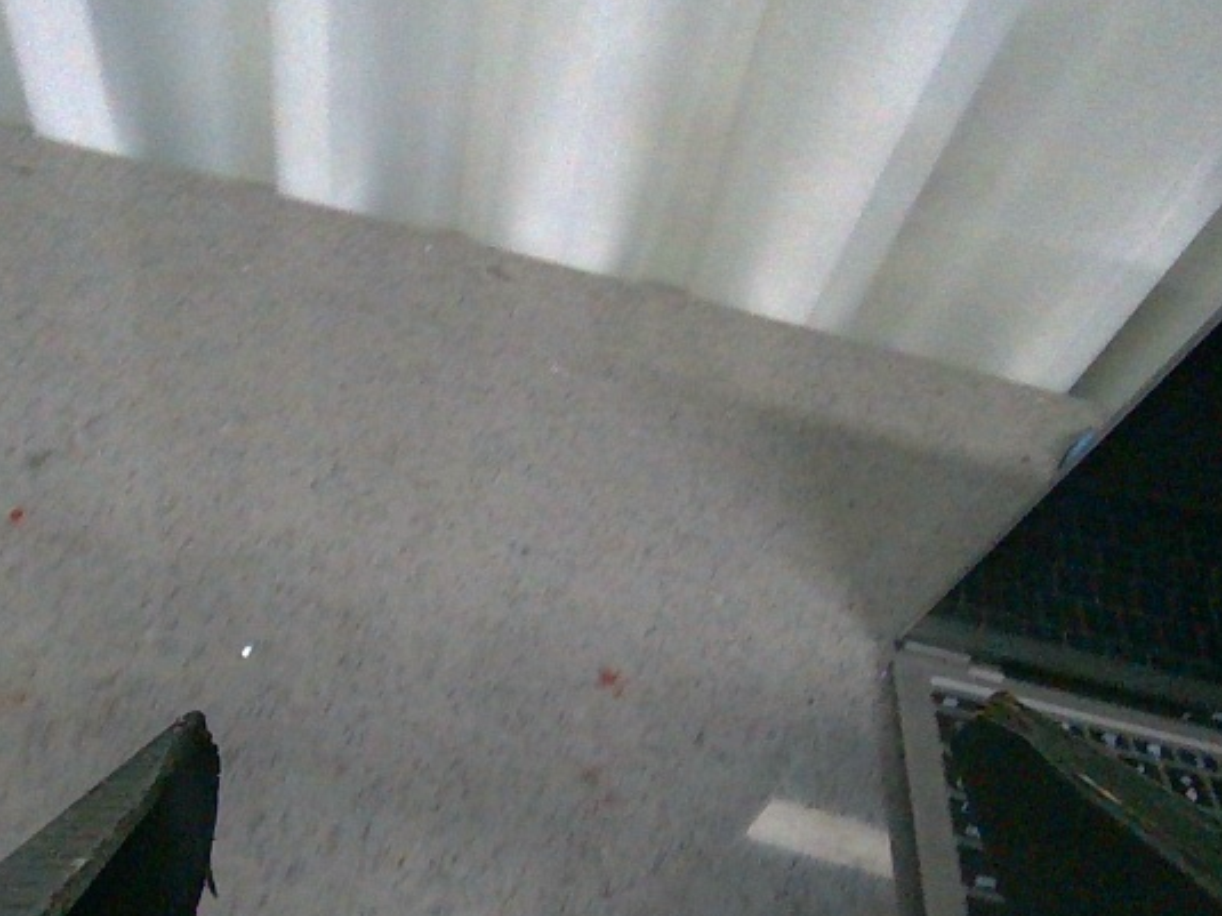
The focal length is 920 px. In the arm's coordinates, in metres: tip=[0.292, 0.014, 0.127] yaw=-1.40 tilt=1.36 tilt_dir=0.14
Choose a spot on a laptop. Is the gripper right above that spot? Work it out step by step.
Laptop: at (1120, 670)
Spot straight below the gripper: below the picture
Gap right in the picture ≈ 0.263 m
Gap up in the picture ≈ 0.170 m
Picture right, in the arm's axes = (cos(yaw), sin(yaw)) = (cos(-1.40), sin(-1.40)) = (0.170, -0.985)
Picture up, in the arm's axes = (-sin(yaw), cos(yaw)) = (0.985, 0.170)
Move = gap right × picture right + gap up × picture up = 0.263 × (0.170, -0.985) + 0.170 × (0.985, 0.170) = (0.212, -0.230) m
Goal = tip + move = (0.292, 0.014) + (0.212, -0.230) = (0.504, -0.216) m
Length of the move = √(0.212² + (-0.230)²) = 0.313 m
Lined up (within 0.02 m)? 0.313 ≥ 0.02, so no
